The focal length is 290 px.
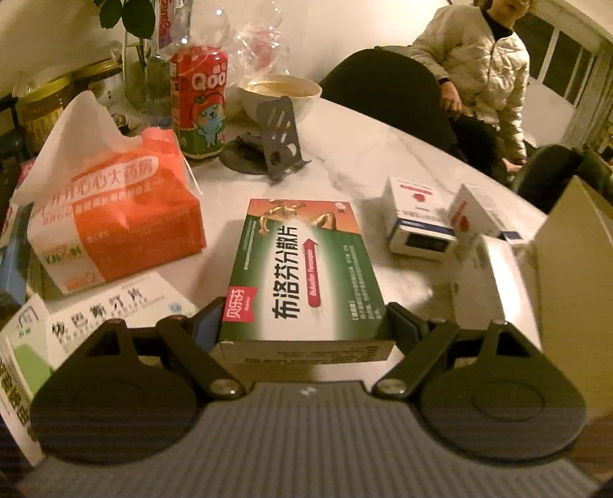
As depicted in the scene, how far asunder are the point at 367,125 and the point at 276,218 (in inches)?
13.49

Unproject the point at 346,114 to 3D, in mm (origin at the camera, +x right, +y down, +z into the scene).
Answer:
(70, -221, 472)

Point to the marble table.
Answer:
(345,153)

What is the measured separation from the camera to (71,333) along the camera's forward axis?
4.00 inches

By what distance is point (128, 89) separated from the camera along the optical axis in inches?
12.66

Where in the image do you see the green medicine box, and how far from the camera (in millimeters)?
(302, 276), 146 millimeters

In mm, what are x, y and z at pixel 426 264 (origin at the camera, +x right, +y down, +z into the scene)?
(109, 23, 247)

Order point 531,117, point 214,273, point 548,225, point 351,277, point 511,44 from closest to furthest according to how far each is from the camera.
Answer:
point 351,277, point 214,273, point 548,225, point 511,44, point 531,117

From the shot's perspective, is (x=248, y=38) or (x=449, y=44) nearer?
(x=248, y=38)

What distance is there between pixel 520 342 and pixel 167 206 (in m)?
0.197

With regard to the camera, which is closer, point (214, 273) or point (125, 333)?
point (125, 333)

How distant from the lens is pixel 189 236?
0.641 ft

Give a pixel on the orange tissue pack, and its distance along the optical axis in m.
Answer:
[114, 222], 0.151 m

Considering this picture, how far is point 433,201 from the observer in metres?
0.267

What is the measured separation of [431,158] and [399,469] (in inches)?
17.72

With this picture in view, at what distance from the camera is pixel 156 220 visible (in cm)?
16.7

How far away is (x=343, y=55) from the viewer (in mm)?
916

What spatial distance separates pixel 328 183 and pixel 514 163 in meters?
1.148

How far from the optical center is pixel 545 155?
1.875 feet

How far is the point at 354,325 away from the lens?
0.408 feet
